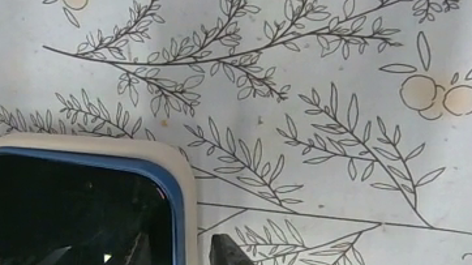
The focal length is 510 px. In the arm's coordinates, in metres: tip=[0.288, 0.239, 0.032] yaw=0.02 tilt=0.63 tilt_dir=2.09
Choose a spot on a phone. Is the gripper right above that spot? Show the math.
Phone: pixel (118, 187)
Where the gripper would land: (181, 243)
Error right in the picture ≈ -0.020 m
Error up in the picture ≈ 0.015 m
Picture right, in the arm's axes = (cos(yaw), sin(yaw)) = (cos(0.02), sin(0.02)) = (1.000, 0.020)
Picture up, in the arm's axes = (-sin(yaw), cos(yaw)) = (-0.020, 1.000)
Move = error right * picture right + error up * picture up = -0.020 * (1.000, 0.020) + 0.015 * (-0.020, 1.000) = (-0.020, 0.015) m
Goal = tip + move = (0.288, 0.239) + (-0.020, 0.015) = (0.268, 0.254) m
Distance to move = sqrt((-0.020)^2 + 0.015^2) = 0.025 m
Lined up (within 0.02 m)? 0.025 >= 0.02, so no
